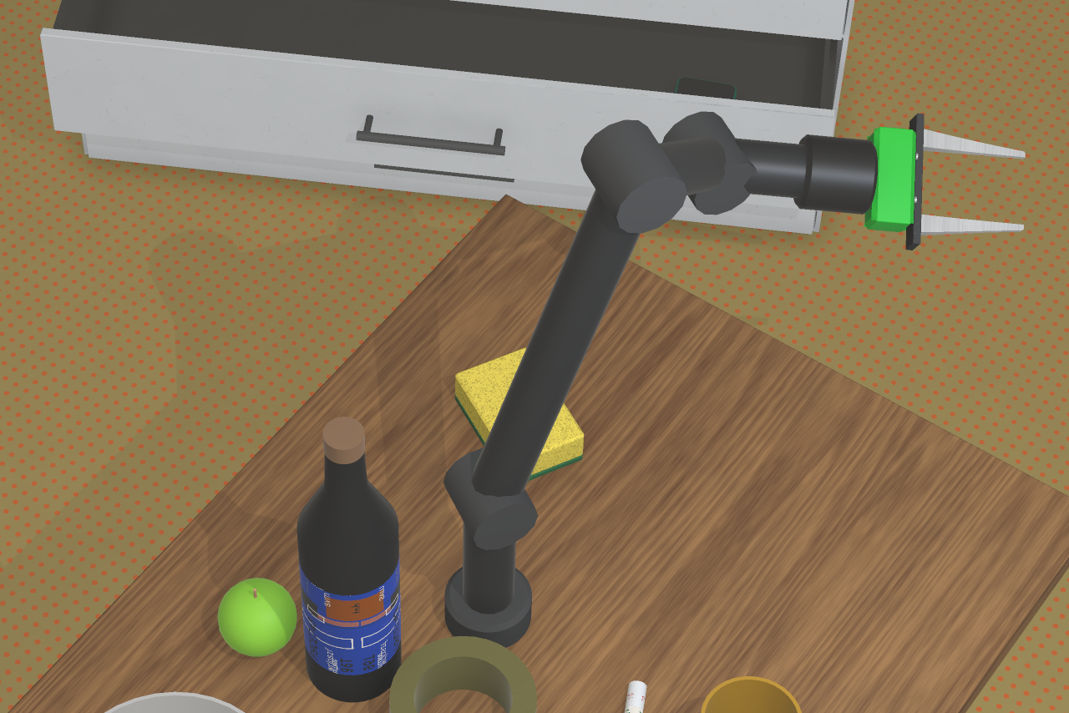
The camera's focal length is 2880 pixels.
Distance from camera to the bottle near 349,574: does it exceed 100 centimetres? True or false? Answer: true
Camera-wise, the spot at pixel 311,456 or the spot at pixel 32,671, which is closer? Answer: the spot at pixel 311,456
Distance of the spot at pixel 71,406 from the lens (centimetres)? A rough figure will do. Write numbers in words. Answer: three hundred twenty-nine centimetres
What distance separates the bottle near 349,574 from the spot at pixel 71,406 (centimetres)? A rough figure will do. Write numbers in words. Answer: one hundred twenty-three centimetres
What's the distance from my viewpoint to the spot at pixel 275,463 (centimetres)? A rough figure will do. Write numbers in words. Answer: two hundred forty-one centimetres
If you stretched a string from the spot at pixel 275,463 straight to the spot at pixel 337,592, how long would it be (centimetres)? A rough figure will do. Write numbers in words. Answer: twenty-nine centimetres
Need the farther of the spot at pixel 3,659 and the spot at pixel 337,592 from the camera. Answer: the spot at pixel 3,659
